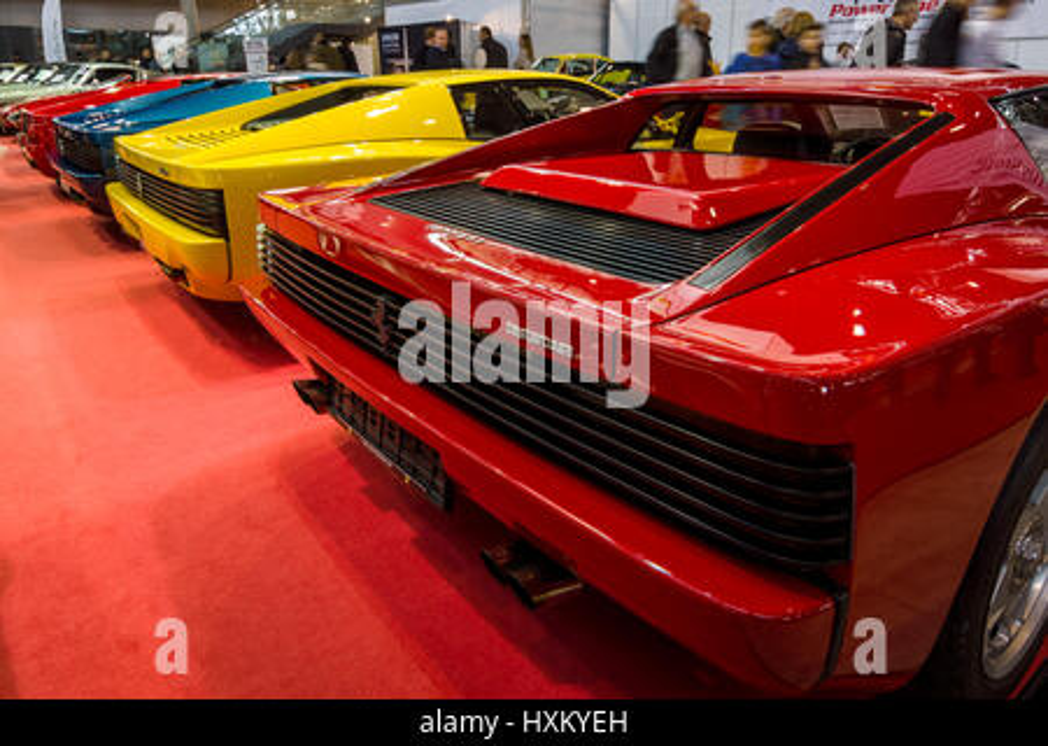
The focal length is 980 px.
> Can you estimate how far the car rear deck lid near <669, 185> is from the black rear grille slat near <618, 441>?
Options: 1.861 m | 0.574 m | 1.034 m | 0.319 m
1.034 m
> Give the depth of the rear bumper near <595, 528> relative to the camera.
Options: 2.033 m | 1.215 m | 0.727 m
2.033 m
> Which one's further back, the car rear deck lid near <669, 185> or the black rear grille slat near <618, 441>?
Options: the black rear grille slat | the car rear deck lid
the car rear deck lid
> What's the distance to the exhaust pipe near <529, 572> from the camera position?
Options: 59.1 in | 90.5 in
90.5 in
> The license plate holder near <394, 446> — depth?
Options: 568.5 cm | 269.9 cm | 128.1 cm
269.9 cm
